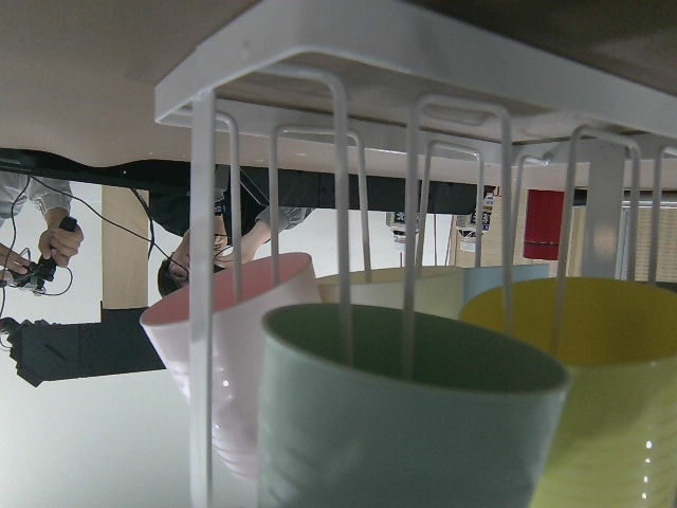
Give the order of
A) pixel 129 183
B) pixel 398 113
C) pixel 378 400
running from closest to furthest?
pixel 378 400 → pixel 398 113 → pixel 129 183

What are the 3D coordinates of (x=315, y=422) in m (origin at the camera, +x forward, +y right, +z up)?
(0.100, -0.005, -0.034)

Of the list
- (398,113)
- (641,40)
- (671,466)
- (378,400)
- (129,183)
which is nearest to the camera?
(378,400)

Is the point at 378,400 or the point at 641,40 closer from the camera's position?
the point at 378,400

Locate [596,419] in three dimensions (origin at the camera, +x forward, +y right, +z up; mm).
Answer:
(138, 72, -46)

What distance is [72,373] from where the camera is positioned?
107.8 cm

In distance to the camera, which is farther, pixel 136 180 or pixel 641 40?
pixel 136 180

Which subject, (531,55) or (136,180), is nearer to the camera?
(531,55)

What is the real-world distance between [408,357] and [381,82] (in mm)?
97

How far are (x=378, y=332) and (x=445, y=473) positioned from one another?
0.063 meters

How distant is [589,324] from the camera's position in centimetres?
19.0

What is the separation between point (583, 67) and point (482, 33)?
1.71 inches

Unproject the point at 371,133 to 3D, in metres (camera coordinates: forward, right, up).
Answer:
(0.262, 0.017, 0.066)

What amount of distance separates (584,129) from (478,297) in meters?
0.078

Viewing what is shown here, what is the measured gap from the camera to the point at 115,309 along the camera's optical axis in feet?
3.645

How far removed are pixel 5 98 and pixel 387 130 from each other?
0.623 ft

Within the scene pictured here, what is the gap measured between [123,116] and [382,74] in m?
0.175

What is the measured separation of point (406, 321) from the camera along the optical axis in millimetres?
140

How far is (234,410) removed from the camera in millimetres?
188

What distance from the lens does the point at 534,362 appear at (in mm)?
126

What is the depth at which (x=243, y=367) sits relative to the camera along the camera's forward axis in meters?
0.183

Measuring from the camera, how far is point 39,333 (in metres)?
1.046

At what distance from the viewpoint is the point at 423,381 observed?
148 mm
